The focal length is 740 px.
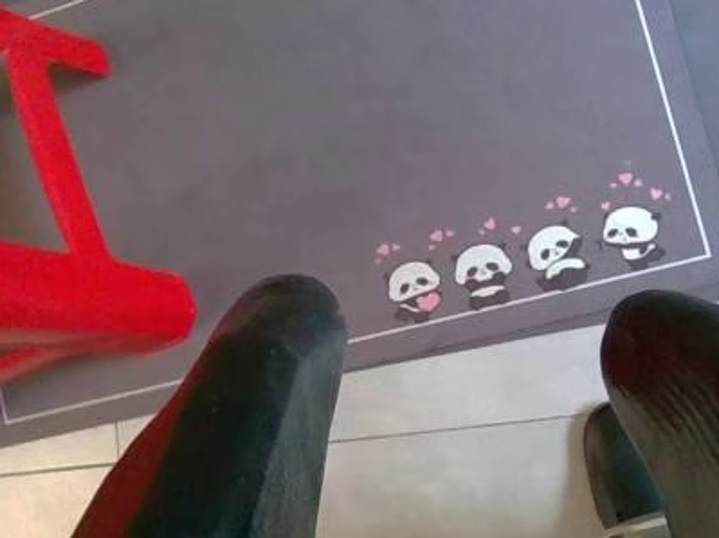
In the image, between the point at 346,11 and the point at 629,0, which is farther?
the point at 346,11

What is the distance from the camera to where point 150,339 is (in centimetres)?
69.6

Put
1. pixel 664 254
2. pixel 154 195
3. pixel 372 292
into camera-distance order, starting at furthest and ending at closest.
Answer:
pixel 154 195 > pixel 372 292 > pixel 664 254

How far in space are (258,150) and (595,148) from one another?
1.042ft

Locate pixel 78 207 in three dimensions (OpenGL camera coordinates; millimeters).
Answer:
(-239, 53, -655)

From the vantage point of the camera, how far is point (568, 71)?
0.634m

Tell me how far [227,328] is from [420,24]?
64.0cm

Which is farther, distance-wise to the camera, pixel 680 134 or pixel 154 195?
pixel 154 195

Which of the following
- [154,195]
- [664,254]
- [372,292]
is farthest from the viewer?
[154,195]

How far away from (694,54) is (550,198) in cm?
17.5

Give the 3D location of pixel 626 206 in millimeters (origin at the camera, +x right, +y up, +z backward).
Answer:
(229, 54, -611)

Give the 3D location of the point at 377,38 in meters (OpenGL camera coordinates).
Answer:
(0.018, 0.217, -0.692)

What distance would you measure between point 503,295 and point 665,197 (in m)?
0.162

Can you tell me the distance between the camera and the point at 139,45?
0.771 metres

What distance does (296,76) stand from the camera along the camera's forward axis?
71.6 cm

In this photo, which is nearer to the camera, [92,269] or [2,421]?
[92,269]

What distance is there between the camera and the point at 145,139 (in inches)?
30.00

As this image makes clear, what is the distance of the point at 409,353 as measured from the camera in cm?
66.2

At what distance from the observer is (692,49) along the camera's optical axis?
60.6 centimetres

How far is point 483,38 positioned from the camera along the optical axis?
25.98 inches

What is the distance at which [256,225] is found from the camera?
0.717 meters

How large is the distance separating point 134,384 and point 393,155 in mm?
343

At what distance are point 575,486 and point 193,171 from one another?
1.527 feet
